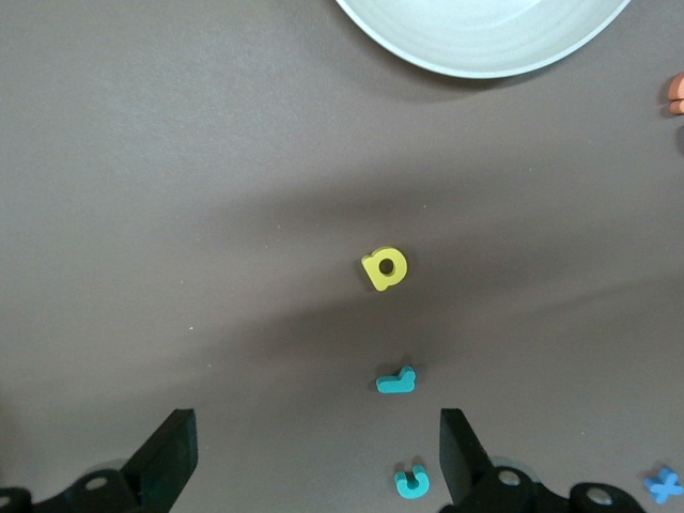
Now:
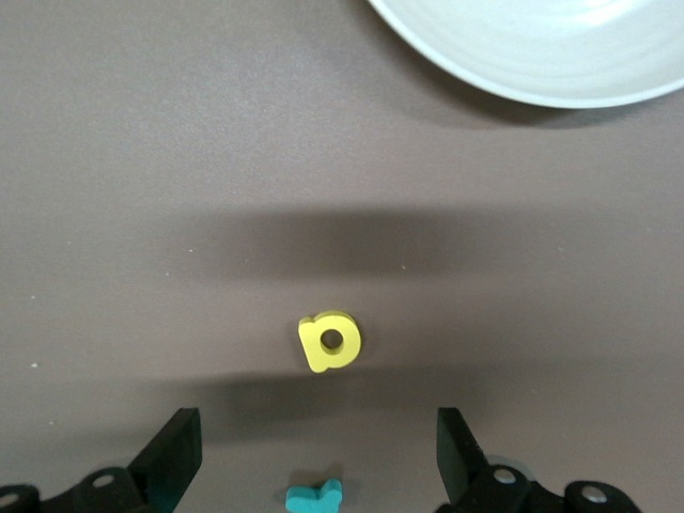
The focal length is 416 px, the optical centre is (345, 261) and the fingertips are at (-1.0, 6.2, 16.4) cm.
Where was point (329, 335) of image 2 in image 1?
[384, 263]
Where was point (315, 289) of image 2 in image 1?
[367, 233]
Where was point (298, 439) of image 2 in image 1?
[376, 342]
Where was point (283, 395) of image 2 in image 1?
[360, 312]
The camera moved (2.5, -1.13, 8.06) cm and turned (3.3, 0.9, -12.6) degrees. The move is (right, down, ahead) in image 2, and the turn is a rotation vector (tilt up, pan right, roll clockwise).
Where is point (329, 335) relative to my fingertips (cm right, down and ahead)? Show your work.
Same point in image 1: (384, 263)
Lens distortion: small
Without the rotation = (384, 263) rotated by (-3.3, -0.9, 12.6) degrees = (374, 295)
Disparity in x = 374 - 329 = 45 px
Pixels from centre = 374 - 345 = 29 px
Depth = (focal length * move right - pixels from centre * move ahead) / disparity = (416 * 2.5 - 29 * 8.06) / 45 = (1040 - 233.74) / 45 = 806.26 / 45 = 17.9 cm
Right of the camera = (x - centre x) * depth / focal length = (329 - 345) * 17.9 / 416 = -0.7 cm
Down from the camera = (y - centre y) * depth / focal length = (335 - 261) * 17.9 / 416 = 3.2 cm
From the fingertips = (right, down, depth) - fingertips = (-0.7, 3.2, 17.9) - (-1.0, 6.2, 16.4) = (0.3, -3.0, 1.5) cm
Between the fingers? no
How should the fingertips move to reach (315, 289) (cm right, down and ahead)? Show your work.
Same point in image 1: (367, 233)
Lens distortion: small
Without the rotation = (367, 233) rotated by (-3.3, -0.9, 12.6) degrees = (363, 262)
Disparity in x = 363 - 315 = 48 px
Pixels from centre = 363 - 345 = 18 px
Depth = (focal length * move right - pixels from centre * move ahead) / disparity = (416 * 2.5 - 18 * 8.06) / 48 = (1040 - 145.08) / 48 = 894.92 / 48 = 18.6 cm
Right of the camera = (x - centre x) * depth / focal length = (315 - 345) * 18.6 / 416 = -1.3 cm
Down from the camera = (y - centre y) * depth / focal length = (289 - 261) * 18.6 / 416 = 1.3 cm
From the fingertips = (right, down, depth) - fingertips = (-1.3, 1.3, 18.6) - (-1.0, 6.2, 16.4) = (-0.3, -4.9, 2.2) cm
Between the fingers? no
